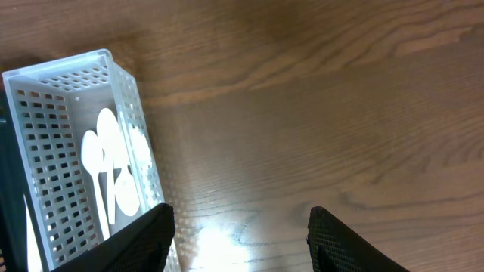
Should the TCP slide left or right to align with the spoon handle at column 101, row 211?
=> left
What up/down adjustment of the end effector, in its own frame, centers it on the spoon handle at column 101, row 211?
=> down: 17.9 centimetres
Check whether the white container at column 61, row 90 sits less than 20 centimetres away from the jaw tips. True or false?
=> false
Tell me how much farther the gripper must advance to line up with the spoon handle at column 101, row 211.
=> around 20.4 centimetres
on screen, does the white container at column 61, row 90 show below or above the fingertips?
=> above
